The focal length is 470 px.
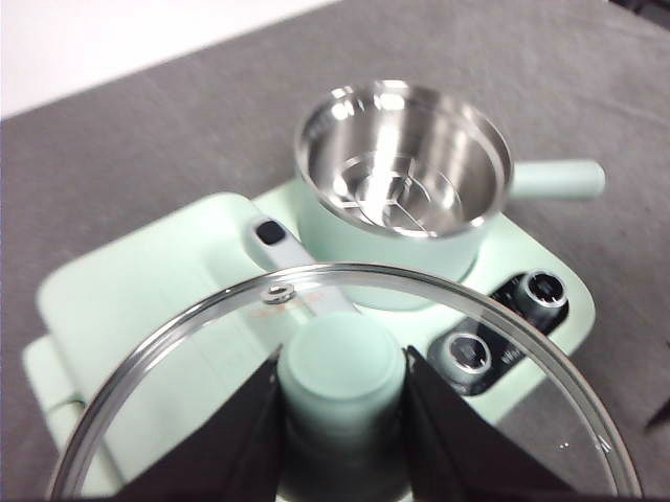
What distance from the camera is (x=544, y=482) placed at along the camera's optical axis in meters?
0.068

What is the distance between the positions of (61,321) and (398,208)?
10.15 inches

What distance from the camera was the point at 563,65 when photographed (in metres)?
0.680

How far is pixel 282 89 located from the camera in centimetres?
60.7

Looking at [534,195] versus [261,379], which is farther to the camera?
[534,195]

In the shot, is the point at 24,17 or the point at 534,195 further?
the point at 24,17

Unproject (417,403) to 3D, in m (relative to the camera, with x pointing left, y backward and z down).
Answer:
(-0.014, -0.091, 0.029)

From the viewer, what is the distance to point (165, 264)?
33.8cm

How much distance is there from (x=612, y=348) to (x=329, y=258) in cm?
26.8

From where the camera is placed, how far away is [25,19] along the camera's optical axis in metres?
0.496

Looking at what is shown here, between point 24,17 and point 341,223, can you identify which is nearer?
point 341,223

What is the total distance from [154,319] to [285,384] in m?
0.239

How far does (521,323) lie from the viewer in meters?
0.173

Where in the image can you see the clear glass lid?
(209, 346)

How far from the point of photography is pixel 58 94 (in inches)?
22.56

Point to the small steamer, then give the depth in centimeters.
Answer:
(404, 174), 40.6 centimeters

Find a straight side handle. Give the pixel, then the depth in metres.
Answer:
[554, 180], 0.370 metres

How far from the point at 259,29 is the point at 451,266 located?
1.692 ft

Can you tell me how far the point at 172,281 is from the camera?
1.080 ft

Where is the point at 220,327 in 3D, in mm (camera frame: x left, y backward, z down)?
(80, -311, 50)
